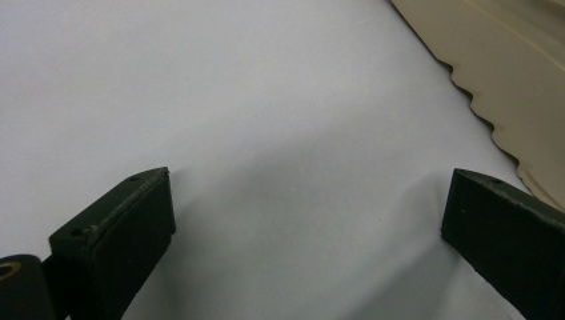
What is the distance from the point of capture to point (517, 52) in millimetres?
98

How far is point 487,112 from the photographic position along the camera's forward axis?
11.6cm

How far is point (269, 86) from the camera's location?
0.129m

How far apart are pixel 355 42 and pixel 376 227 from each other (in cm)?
8.9

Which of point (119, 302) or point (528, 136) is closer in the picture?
point (119, 302)

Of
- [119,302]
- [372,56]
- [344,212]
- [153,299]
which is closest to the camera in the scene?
[119,302]

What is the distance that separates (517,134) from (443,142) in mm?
25

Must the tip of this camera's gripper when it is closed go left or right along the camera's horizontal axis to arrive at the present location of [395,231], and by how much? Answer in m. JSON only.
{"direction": "right", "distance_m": 0.030}

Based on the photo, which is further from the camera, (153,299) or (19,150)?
(19,150)

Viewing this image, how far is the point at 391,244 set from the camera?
0.100 m

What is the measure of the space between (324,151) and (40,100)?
0.127 metres

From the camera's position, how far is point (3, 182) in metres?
0.112

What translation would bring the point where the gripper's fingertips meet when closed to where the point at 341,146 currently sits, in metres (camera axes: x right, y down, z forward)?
(0.014, -0.013, 0.003)

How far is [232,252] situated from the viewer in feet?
0.326

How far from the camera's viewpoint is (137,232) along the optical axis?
0.067 m

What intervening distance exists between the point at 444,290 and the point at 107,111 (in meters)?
0.147

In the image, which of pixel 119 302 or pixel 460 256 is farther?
pixel 460 256

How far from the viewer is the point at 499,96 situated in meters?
0.109

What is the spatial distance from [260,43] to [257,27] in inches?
0.44

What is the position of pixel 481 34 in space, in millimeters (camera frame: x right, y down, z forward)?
(75, -48, 109)

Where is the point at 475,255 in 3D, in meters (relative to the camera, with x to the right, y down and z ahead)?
(0.051, 0.025, 0.077)

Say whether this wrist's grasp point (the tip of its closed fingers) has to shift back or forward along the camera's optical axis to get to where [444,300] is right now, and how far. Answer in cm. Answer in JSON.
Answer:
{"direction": "back", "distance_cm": 2.1}

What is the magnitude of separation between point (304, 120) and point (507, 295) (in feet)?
0.277

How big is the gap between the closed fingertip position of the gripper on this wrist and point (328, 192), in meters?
0.010

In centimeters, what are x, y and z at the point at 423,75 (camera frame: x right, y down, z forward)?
(6.4, -3.9, 13.1)

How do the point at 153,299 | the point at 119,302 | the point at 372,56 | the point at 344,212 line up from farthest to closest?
1. the point at 372,56
2. the point at 344,212
3. the point at 153,299
4. the point at 119,302

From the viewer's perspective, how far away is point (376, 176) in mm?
110
